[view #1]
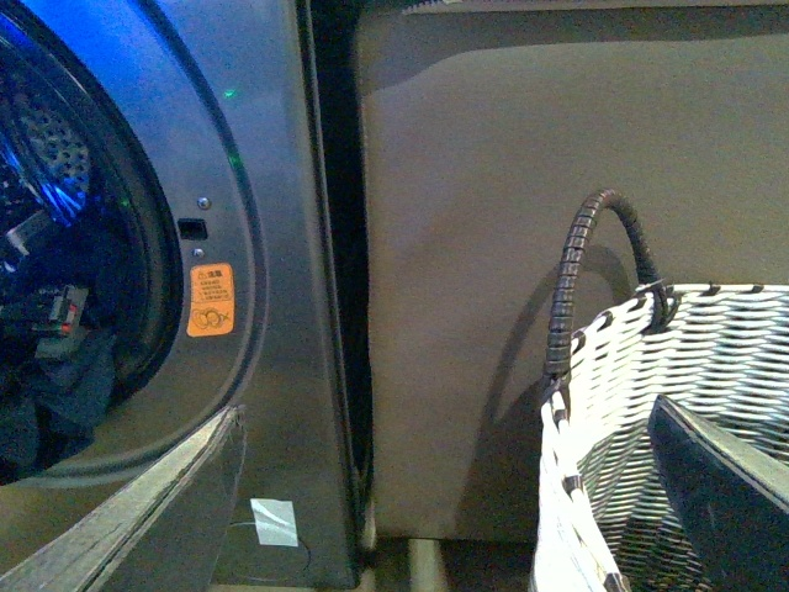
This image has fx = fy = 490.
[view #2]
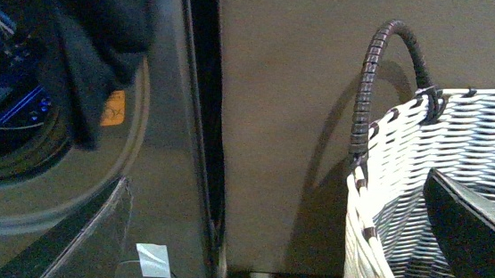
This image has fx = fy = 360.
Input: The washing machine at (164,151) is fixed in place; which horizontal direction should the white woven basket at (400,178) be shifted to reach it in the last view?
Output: left
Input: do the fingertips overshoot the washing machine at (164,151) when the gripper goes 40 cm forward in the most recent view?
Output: yep
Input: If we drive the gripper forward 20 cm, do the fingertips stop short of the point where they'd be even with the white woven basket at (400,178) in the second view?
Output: nope
